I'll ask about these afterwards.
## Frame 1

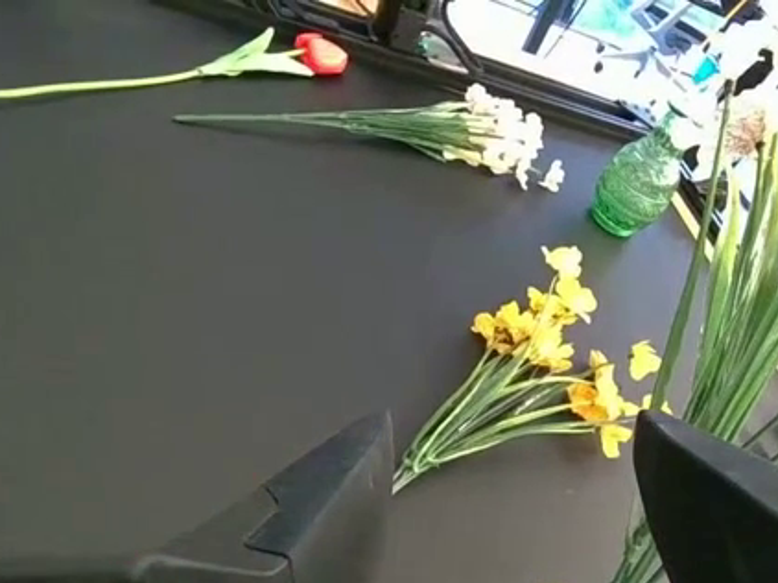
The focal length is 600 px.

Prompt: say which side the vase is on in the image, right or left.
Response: right

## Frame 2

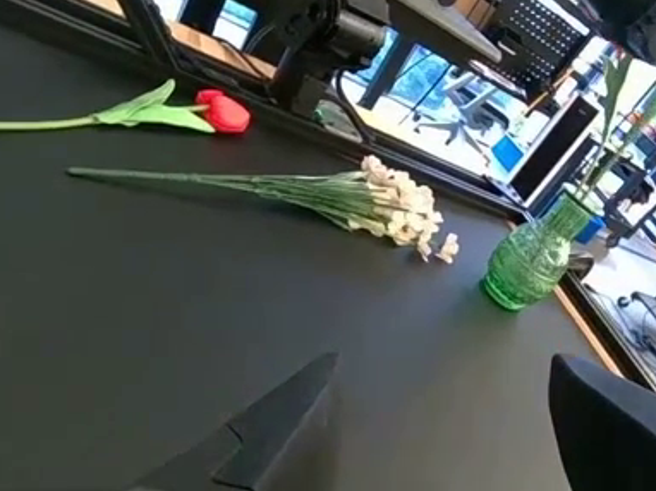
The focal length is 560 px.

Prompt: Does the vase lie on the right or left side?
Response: right

